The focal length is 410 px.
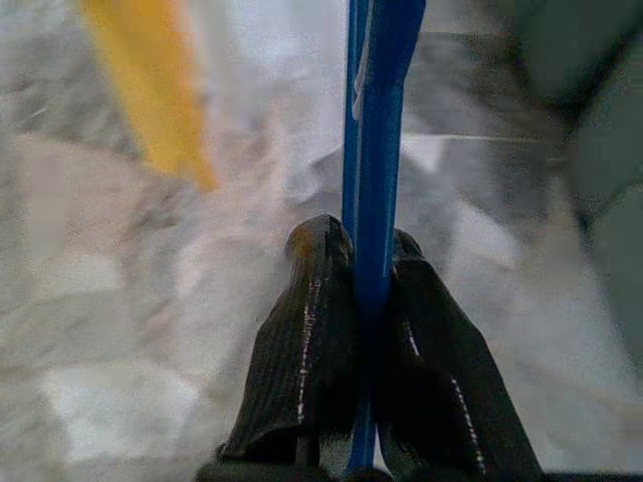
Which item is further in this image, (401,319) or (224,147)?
(224,147)

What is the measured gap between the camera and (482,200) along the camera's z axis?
0.845 m

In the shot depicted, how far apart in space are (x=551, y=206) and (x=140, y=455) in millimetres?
901

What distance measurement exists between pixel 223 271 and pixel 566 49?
2.530 feet

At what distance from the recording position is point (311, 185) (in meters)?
0.850

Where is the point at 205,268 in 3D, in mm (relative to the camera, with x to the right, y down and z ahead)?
(-226, 59, 796)

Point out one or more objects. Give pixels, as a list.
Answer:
- blue hanger (375, 121)

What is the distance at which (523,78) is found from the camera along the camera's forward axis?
88.3 cm

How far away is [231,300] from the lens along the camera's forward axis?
0.772 metres

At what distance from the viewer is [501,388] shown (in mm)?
59

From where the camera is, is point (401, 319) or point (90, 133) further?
point (90, 133)

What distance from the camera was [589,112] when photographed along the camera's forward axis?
0.752 m

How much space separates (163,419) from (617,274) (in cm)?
83.3

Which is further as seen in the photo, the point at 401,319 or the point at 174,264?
the point at 174,264

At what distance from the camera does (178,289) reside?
2.574 ft

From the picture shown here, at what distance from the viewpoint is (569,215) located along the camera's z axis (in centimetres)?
82.6

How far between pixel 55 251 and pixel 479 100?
0.961 m

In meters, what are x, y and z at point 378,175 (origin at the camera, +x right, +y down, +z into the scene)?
(0.008, -0.009, 0.061)
